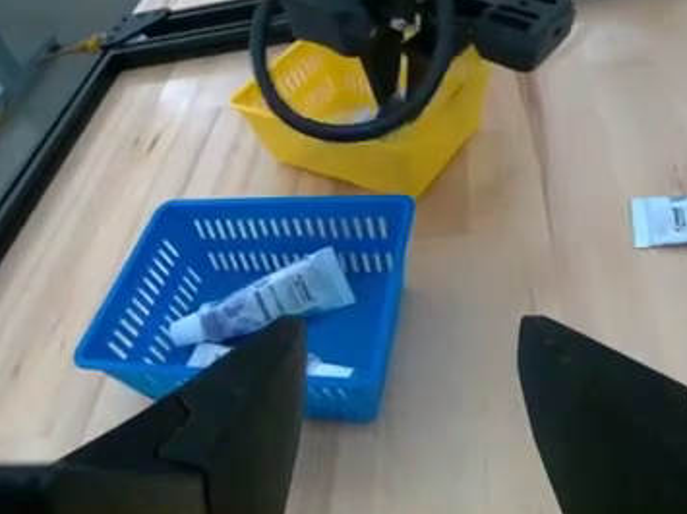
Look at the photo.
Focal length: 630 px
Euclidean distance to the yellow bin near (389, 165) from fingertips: 27.9 cm
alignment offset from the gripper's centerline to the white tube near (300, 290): left: 4.3 cm, down: 8.8 cm
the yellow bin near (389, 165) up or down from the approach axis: down
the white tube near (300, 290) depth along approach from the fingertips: 21.7 cm
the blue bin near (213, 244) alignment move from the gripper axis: left: 9.8 cm, down: 7.6 cm
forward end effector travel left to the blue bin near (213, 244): 25.6 cm
